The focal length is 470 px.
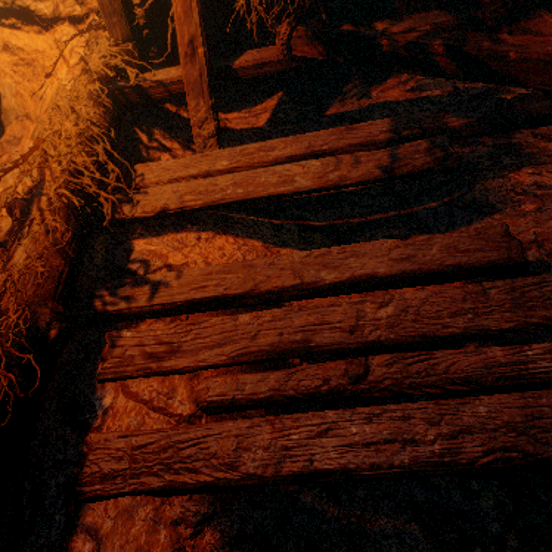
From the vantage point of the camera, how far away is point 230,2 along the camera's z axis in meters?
3.38

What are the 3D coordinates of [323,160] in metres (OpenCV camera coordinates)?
(0.25, -0.64, 2.70)

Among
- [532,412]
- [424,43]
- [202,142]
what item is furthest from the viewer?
[202,142]

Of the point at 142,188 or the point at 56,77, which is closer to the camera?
the point at 142,188

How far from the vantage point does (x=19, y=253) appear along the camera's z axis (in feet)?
6.37

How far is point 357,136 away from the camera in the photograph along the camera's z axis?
2.80 meters

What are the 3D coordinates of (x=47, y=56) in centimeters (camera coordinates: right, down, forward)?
(-172, -163, 338)

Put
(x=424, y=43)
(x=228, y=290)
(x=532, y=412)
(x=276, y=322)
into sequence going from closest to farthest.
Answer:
(x=532, y=412), (x=276, y=322), (x=228, y=290), (x=424, y=43)

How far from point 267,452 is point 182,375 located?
51cm

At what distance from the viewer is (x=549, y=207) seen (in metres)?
2.59

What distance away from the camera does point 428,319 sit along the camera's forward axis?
1941 millimetres

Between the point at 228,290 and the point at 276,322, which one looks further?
the point at 228,290

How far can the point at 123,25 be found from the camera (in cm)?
303

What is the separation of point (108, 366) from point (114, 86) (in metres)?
2.10

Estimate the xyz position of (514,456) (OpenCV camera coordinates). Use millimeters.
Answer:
(731, 569, 1569)

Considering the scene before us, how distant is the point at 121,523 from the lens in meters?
1.53

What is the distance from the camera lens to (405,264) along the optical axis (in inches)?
83.4

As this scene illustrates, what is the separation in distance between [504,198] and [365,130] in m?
0.83

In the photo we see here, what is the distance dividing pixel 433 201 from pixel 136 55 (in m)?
2.08

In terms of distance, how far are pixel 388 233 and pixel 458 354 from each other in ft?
3.71

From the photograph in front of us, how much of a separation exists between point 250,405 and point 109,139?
196 cm

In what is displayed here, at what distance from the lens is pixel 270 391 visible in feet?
5.92

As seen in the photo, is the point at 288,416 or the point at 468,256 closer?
the point at 288,416
